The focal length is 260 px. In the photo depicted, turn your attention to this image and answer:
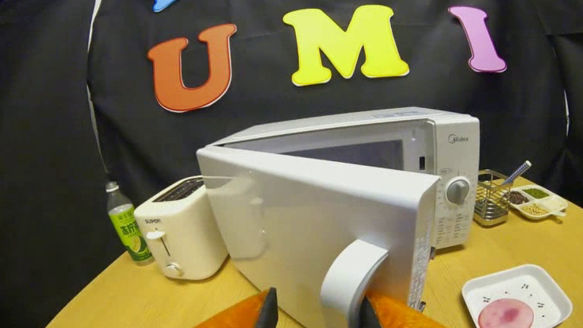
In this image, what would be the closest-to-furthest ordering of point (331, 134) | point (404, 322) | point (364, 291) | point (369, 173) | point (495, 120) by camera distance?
1. point (404, 322)
2. point (364, 291)
3. point (369, 173)
4. point (331, 134)
5. point (495, 120)

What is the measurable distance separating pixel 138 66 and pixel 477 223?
1021mm

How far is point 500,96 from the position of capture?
572 millimetres

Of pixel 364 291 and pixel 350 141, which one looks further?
pixel 350 141

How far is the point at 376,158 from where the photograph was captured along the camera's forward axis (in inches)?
13.07

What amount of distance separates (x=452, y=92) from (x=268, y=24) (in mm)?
578

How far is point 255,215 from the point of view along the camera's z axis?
0.737 ft

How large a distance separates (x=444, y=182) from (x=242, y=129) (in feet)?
1.748

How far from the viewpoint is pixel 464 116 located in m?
0.284

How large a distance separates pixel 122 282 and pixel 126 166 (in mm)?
475

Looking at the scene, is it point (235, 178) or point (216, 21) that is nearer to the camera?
point (235, 178)

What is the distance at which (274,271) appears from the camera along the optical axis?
0.233 m

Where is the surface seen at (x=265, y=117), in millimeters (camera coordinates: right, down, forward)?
(-73, -142, 677)

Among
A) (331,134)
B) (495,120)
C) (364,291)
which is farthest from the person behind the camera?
(495,120)

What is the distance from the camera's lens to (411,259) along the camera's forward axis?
10.3 cm

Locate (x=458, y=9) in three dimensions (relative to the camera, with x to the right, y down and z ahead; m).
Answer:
(0.509, -0.582, 0.534)

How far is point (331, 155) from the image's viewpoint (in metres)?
0.336

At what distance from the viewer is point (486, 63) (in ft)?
1.826

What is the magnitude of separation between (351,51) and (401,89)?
7.27 inches

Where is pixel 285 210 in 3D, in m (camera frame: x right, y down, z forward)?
(-0.005, 0.037, 0.176)

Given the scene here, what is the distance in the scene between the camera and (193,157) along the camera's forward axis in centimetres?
69.7

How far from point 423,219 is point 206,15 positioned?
0.831 m
